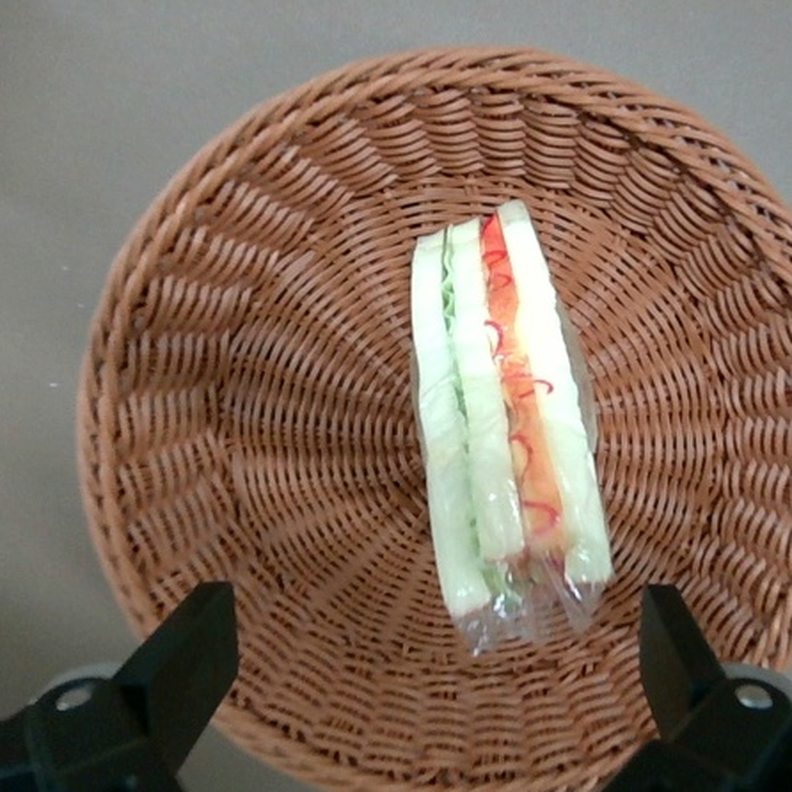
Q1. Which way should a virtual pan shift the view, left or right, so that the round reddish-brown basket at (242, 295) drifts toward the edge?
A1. right

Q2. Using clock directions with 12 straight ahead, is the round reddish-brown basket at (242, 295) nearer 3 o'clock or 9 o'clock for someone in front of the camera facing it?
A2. 3 o'clock

